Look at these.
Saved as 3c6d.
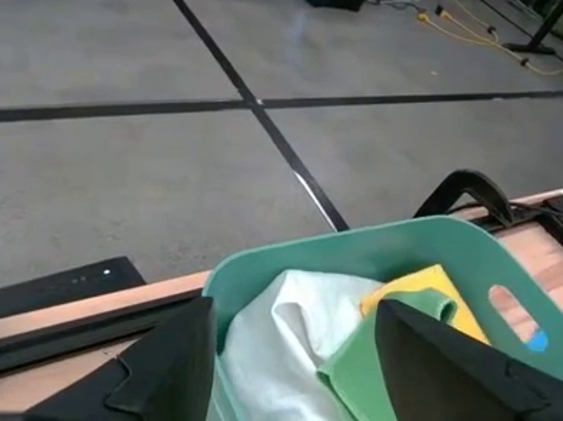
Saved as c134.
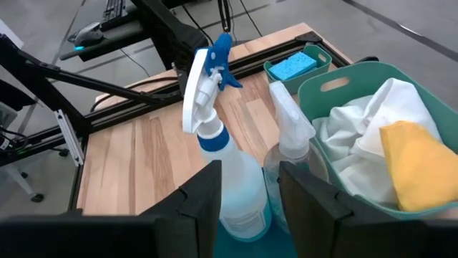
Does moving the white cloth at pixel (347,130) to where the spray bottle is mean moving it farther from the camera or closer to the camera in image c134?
closer
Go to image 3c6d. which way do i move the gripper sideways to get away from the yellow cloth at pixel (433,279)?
left
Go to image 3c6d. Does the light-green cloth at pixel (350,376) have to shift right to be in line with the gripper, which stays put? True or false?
false
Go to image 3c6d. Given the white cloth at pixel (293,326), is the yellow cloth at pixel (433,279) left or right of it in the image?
right
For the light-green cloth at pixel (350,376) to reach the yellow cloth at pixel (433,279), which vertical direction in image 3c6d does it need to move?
up
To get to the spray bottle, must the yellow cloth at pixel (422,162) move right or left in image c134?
left
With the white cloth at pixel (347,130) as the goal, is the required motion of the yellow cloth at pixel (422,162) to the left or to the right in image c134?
left
